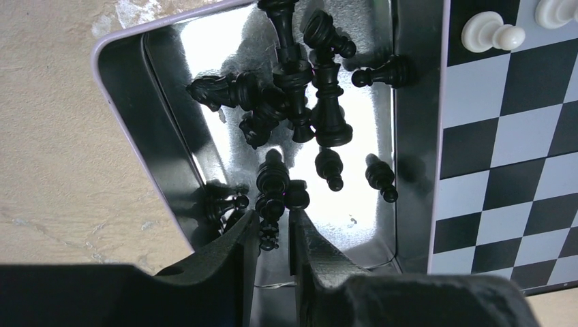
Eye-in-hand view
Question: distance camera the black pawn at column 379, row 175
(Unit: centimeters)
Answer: About 17.0 centimeters.

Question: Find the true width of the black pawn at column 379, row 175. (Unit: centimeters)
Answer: About 1.5 centimeters.

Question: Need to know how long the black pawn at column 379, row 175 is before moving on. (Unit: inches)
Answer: About 1.0 inches.

